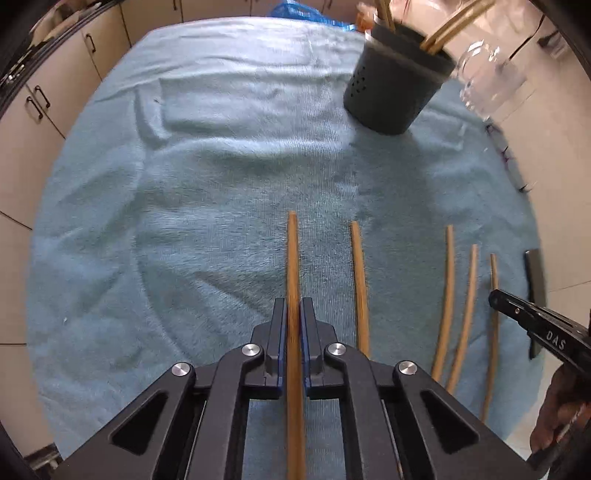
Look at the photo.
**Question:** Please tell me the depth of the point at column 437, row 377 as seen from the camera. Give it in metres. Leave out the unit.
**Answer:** 0.132

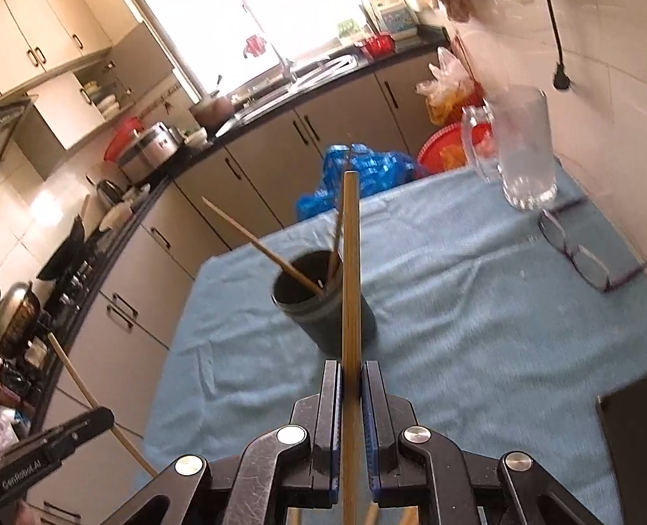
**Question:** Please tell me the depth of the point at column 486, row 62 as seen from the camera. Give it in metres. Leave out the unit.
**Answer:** 0.784

